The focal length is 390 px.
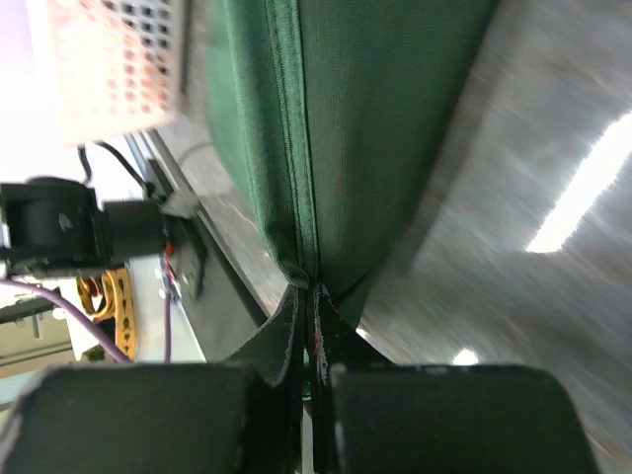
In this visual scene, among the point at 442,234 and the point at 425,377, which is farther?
the point at 442,234

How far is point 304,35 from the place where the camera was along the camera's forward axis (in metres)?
0.126

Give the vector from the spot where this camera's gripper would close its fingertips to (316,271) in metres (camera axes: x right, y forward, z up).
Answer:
(0.003, 0.002, 0.008)

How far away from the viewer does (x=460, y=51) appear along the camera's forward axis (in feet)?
0.409

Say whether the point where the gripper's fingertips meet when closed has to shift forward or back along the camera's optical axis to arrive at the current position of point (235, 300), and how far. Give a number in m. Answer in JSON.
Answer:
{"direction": "forward", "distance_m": 0.150}

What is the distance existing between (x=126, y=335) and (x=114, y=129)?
533mm

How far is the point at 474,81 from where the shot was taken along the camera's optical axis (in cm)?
11.7

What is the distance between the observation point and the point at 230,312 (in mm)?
309

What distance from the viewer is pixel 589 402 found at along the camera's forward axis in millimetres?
100

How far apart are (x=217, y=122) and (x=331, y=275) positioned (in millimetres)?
186

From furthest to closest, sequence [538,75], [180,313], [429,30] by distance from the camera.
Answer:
[180,313]
[429,30]
[538,75]

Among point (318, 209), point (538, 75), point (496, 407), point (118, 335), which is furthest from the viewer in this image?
point (118, 335)

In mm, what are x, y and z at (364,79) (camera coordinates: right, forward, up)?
(17, 131, 54)

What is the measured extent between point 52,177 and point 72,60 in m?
0.130

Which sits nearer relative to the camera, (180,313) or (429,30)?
(429,30)

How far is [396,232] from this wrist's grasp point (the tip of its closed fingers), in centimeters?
4.1

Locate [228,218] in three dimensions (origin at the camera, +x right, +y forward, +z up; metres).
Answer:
(-0.065, 0.294, 0.015)

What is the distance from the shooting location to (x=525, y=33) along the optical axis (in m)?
0.103

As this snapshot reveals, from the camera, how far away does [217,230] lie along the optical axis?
31.8 centimetres

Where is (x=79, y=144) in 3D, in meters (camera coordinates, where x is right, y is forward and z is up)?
(-0.188, 0.306, 0.075)

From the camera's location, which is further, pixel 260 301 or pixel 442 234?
pixel 260 301

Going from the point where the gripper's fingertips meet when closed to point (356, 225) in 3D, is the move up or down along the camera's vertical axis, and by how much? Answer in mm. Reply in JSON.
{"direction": "up", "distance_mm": 25}

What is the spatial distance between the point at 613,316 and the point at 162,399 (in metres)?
0.106

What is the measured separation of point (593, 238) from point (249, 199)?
19.8 centimetres

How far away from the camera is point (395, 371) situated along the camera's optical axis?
3.4 centimetres

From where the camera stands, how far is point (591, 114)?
92mm
